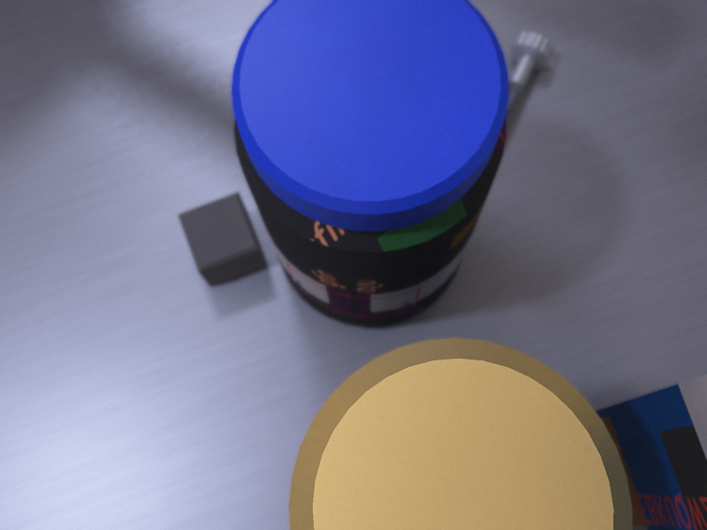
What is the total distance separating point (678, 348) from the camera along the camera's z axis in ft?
0.847

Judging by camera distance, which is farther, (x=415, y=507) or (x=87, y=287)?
(x=87, y=287)

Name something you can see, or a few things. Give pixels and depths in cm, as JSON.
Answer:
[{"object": "jar", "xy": [370, 146], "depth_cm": 15.8}]

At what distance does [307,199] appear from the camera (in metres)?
0.157

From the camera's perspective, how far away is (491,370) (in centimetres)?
12.4

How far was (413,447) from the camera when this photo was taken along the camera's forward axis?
0.121 meters

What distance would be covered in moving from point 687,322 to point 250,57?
174mm

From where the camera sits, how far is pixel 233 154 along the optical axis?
0.280 metres

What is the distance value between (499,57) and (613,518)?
0.093 metres

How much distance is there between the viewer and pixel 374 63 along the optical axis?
0.163 metres

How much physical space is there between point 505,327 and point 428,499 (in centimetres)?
14.8

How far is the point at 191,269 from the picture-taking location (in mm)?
269

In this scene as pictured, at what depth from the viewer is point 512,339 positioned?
0.260 m

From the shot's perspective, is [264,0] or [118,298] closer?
[118,298]

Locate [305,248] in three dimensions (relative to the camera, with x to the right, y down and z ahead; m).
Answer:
(-0.011, -0.004, 0.185)

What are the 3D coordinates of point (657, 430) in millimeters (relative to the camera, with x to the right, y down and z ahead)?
(57, 31, 149)

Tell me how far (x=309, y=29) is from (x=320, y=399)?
0.130 meters
